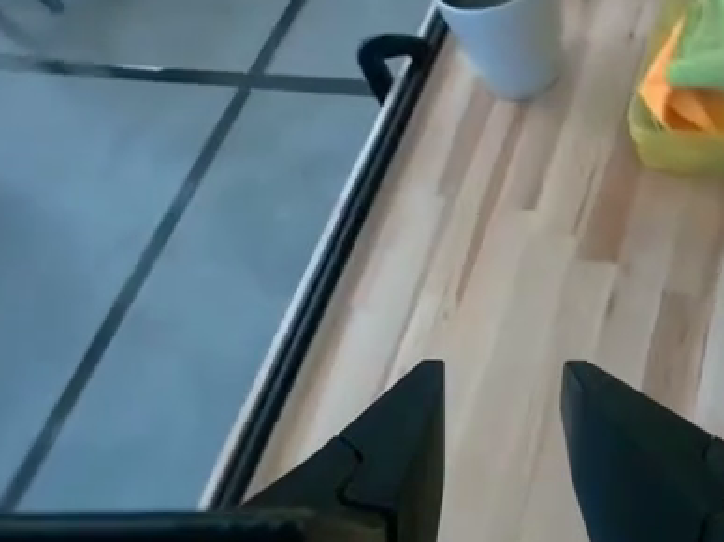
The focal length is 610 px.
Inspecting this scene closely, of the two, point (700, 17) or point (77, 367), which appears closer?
point (700, 17)

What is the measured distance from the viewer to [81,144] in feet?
9.007

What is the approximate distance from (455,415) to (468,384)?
0.101 feet

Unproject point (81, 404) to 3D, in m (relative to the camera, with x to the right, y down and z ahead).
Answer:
(-0.858, 0.419, 2.025)

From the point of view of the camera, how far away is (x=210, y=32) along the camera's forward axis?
2.783 m

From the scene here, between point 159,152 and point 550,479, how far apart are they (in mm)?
2325

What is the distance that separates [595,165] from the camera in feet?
1.933

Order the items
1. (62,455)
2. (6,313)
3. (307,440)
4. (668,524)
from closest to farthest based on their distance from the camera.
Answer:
(668,524) → (307,440) → (62,455) → (6,313)

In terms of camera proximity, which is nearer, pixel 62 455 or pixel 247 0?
pixel 62 455

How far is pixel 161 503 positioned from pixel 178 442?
6.60 inches

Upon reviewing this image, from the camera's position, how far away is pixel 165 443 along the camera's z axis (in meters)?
1.814

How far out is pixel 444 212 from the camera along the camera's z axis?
63.9cm

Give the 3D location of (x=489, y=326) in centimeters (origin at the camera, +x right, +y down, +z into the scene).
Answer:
(12.0, 5.2, 55.7)

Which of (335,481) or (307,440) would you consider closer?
(335,481)

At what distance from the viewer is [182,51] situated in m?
2.793

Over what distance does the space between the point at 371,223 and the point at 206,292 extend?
1460mm

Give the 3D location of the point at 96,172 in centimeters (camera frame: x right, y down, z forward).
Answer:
(-103.8, -38.9, 260.7)

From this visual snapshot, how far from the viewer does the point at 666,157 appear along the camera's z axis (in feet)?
1.761

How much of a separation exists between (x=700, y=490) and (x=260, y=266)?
197.1 centimetres

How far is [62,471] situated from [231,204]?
3.182 ft

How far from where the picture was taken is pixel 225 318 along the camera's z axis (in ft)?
6.405

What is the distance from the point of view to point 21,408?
2.125 metres

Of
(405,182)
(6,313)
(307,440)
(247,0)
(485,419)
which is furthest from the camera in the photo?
(247,0)
